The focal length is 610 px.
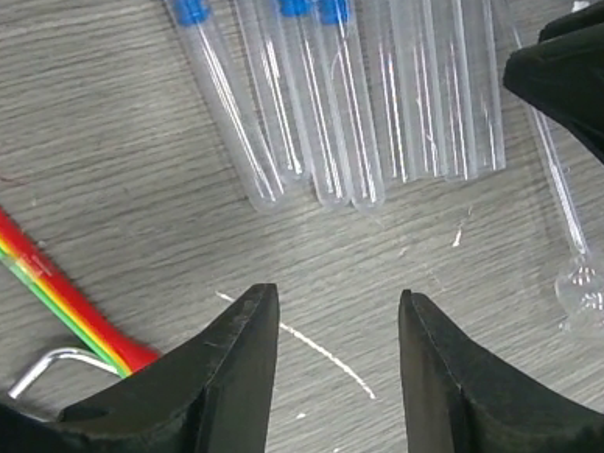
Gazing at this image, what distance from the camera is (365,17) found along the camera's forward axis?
0.215m

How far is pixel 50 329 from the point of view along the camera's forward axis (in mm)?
203

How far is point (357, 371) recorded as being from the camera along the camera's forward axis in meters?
0.241

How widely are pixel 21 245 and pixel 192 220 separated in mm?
53

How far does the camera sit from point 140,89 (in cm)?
19.8

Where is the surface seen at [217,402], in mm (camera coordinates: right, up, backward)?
(-11, -24, -82)

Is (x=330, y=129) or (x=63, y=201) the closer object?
(x=63, y=201)

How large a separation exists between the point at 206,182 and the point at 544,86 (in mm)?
114

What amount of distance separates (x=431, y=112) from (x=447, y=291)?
73mm

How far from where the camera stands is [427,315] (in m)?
0.121

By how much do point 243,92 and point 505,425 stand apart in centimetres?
16.3

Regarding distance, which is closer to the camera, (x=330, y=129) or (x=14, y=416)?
(x=14, y=416)

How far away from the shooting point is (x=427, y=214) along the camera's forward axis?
238mm

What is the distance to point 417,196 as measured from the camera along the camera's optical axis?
0.235 m

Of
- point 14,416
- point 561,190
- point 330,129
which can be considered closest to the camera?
point 14,416

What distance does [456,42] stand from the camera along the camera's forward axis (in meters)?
0.228

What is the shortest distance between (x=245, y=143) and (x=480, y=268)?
0.111 m

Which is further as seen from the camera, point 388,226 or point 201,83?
point 388,226

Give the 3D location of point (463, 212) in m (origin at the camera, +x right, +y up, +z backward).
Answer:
(0.065, 0.006, -0.242)

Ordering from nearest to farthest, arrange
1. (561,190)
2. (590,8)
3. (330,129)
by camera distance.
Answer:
(590,8) → (330,129) → (561,190)

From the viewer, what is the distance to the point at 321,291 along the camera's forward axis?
0.230 meters

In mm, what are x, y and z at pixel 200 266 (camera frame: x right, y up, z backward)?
(-35, -14, -214)

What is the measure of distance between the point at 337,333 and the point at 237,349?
13.6 cm
